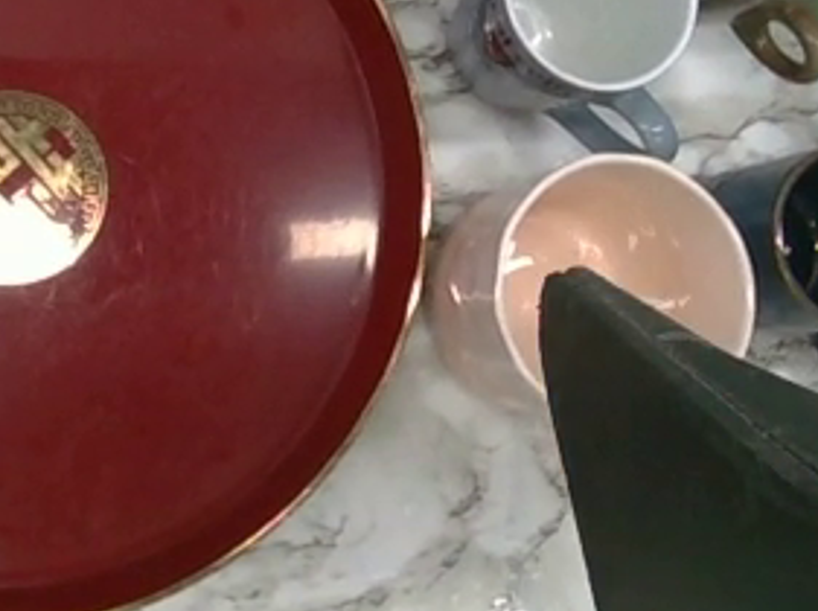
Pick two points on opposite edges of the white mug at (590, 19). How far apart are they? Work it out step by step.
Actual size ≈ 7.5 cm
Opposite edges: (463, 0), (691, 34)
Size in pixels = √((691 − 463)² + (34 − 0)²) = 231 px
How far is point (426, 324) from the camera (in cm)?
43.6
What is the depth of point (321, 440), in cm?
40.4
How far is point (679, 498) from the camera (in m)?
0.10
